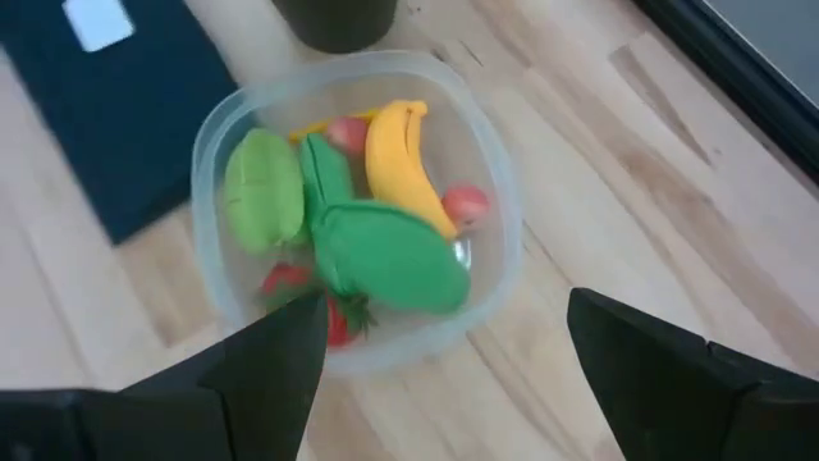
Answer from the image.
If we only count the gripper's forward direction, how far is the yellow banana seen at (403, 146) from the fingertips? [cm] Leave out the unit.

15.2

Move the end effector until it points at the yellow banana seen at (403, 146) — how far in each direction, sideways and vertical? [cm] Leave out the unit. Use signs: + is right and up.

-1.5, +1.7

